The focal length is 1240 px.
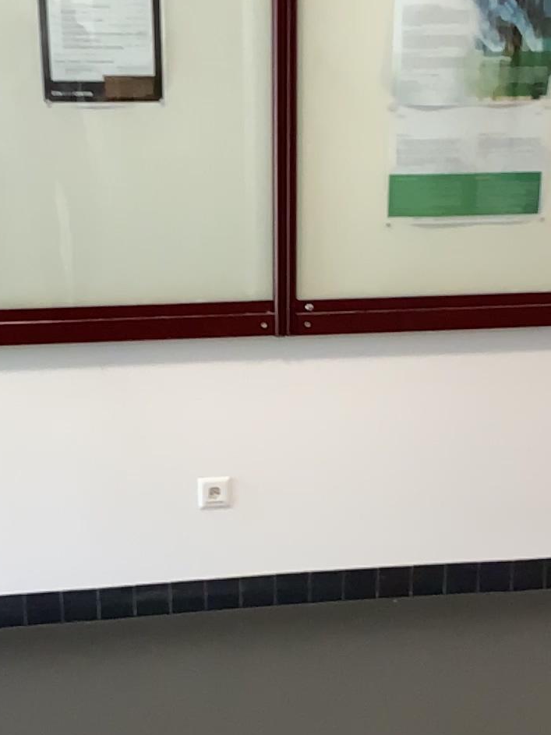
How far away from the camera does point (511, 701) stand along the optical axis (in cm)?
296

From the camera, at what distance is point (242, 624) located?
11.0 feet

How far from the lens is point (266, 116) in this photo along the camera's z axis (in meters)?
3.07

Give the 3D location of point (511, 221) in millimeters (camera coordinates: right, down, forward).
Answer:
(617, -380, 3247)

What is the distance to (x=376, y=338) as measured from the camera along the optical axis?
3284 mm

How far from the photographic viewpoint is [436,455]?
3.42 metres

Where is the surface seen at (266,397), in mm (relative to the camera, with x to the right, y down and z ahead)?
(-25, 79, 3304)

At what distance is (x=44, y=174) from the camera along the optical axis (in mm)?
3042

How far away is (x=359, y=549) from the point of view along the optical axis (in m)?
3.47

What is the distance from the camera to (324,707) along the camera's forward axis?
2951 millimetres

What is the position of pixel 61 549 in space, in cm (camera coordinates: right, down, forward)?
(-58, 49, 333)

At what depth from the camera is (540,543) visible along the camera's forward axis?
3535 millimetres
